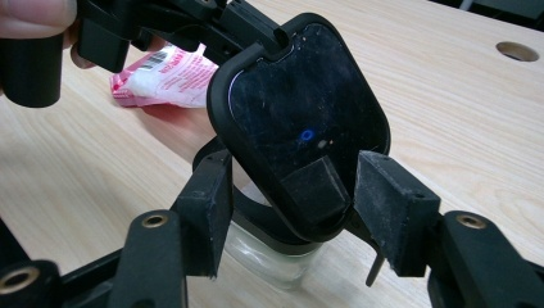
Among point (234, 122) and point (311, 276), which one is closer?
point (234, 122)

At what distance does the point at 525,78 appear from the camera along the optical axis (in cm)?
32.8

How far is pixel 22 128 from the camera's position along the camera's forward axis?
0.259 meters

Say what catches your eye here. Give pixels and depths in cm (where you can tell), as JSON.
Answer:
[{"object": "flat black lid", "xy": [298, 121], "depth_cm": 12.6}, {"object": "clear jar", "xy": [272, 256]}]

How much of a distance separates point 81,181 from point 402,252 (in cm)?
24.3

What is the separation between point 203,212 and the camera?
6.6 cm

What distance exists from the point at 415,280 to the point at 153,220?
0.182m

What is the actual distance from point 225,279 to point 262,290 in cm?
2.5

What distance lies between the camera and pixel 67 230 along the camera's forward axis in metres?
0.198

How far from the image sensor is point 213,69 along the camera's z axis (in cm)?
26.7

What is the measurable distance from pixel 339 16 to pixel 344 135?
0.351 m

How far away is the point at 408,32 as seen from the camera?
390 millimetres

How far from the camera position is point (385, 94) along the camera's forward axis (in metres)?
0.302

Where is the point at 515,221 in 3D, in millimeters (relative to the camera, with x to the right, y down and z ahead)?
(185, 51, 210)

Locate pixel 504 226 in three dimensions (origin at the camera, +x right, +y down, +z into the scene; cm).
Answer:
(17.5, 5.5, 20.7)

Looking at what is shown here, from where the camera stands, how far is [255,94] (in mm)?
119

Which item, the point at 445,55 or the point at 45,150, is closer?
the point at 45,150

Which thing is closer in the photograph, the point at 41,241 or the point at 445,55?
the point at 41,241
